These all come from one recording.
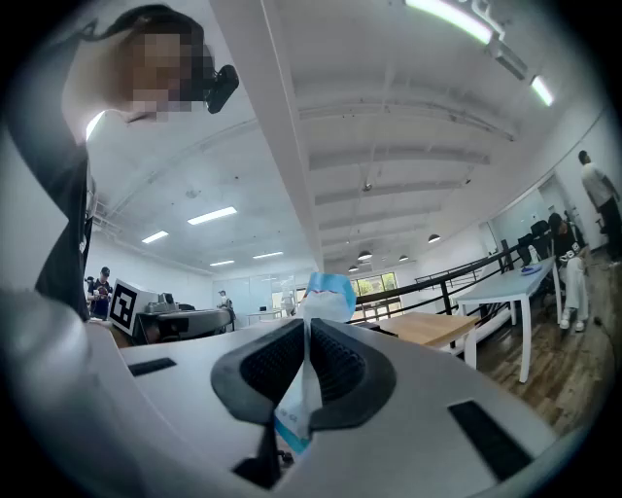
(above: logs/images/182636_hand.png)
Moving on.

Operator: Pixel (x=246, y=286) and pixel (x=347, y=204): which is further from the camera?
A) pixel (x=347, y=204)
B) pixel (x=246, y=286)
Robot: B
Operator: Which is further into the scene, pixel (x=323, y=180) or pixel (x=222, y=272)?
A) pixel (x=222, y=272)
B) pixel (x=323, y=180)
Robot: A
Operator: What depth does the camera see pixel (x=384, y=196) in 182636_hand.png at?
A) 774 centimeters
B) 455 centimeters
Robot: B
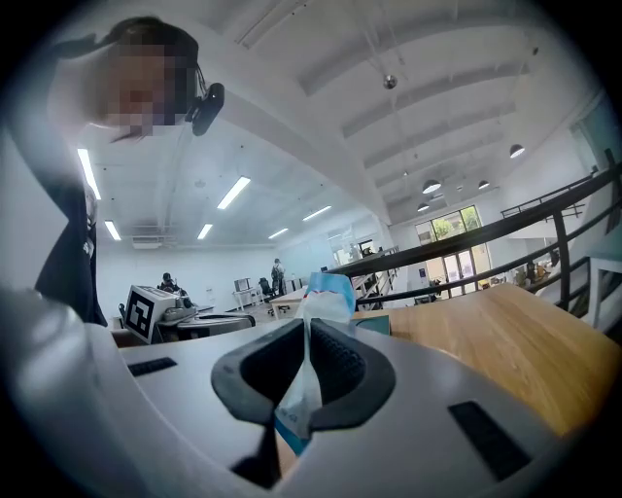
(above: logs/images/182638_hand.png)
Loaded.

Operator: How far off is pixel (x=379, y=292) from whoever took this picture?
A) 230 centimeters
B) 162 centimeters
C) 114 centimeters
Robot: A
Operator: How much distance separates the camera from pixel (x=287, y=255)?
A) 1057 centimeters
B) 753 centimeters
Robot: B
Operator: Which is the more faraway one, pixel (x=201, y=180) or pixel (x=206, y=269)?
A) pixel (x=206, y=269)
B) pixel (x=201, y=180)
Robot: A
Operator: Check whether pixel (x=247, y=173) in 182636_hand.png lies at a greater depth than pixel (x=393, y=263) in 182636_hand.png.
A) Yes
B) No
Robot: B
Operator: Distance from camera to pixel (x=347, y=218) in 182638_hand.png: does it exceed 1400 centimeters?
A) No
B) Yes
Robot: A
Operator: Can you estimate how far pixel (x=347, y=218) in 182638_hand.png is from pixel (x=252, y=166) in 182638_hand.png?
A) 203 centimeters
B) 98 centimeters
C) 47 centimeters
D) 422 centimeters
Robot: D
